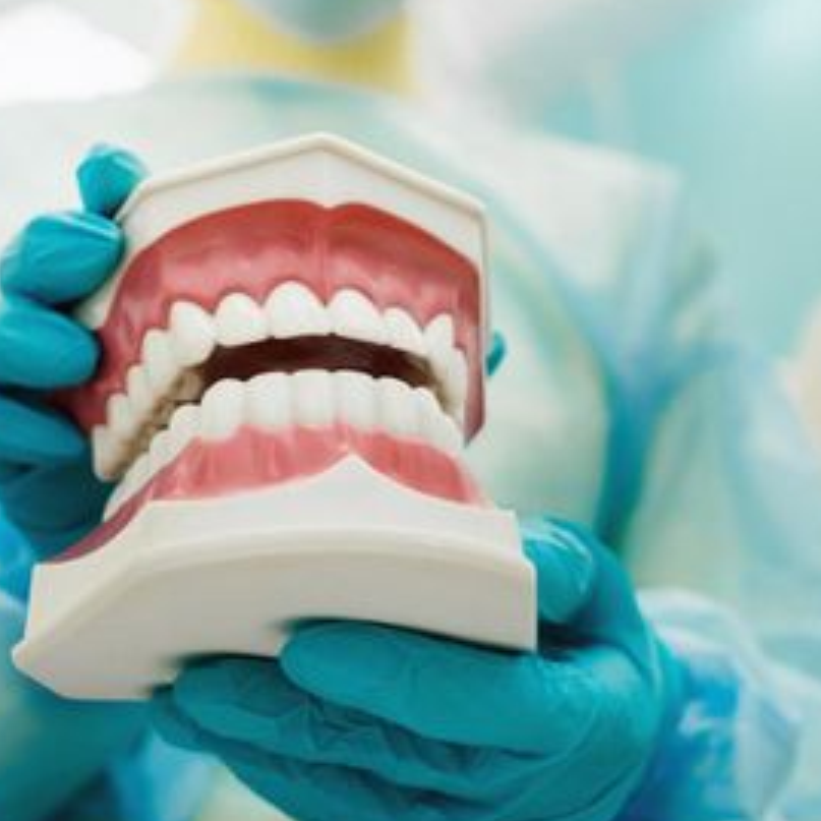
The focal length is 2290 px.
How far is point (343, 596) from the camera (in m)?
0.46
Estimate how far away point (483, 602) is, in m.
0.46
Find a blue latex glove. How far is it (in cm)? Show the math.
Position in the image: (41, 361)
Opposite edges: (13, 523), (90, 151)
Span in the image = sqrt((90 - 13)^2 + (523 - 151)^2) = 380 px
True span: about 9.0 cm
Depth = focal length * true span / span in the image = 2290 * 9.0 / 380 = 54.2 cm
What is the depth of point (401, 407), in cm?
47.9
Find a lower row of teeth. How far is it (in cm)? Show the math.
Position in the image: (297, 413)
Opposite edges: (102, 471), (434, 398)
Span in the image = sqrt((434 - 102)^2 + (471 - 398)^2) = 340 px
True span: about 7.1 cm
Depth = focal length * true span / span in the image = 2290 * 7.1 / 340 = 47.8 cm
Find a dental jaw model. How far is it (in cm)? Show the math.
Position in the image: (279, 422)
Opposite edges: (138, 697), (383, 160)
Span in the image = sqrt((383 - 138)^2 + (697 - 160)^2) = 590 px
True span: about 12.3 cm
Depth = focal length * true span / span in the image = 2290 * 12.3 / 590 = 47.7 cm
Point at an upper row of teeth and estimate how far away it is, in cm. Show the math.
Position in the image: (254, 328)
Opposite edges: (111, 398), (453, 318)
Span in the image = sqrt((453 - 111)^2 + (398 - 318)^2) = 351 px
True span: about 7.5 cm
Depth = focal length * true span / span in the image = 2290 * 7.5 / 351 = 48.9 cm
